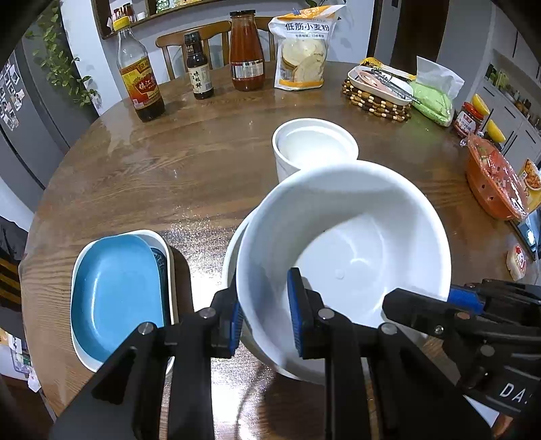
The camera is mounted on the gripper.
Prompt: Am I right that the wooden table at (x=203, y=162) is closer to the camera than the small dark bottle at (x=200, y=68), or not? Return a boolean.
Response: True

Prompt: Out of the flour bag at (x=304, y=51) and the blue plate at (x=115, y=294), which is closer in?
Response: The blue plate

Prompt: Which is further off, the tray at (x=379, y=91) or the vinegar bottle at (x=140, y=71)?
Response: The tray

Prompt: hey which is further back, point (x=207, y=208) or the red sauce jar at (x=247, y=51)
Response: The red sauce jar at (x=247, y=51)

